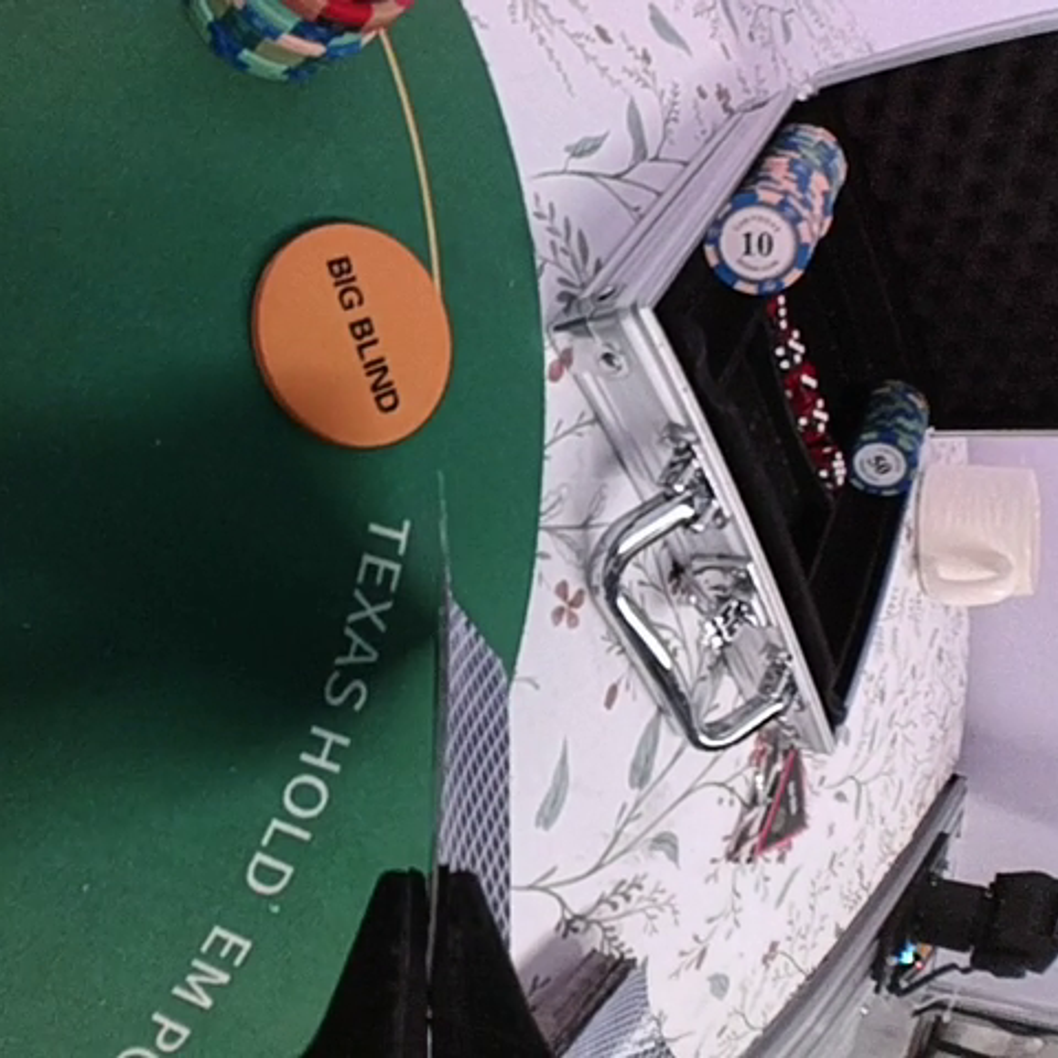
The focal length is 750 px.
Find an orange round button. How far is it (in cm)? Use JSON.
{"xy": [351, 331], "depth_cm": 15.3}
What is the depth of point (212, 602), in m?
0.137
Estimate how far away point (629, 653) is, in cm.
21.8
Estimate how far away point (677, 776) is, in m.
0.241
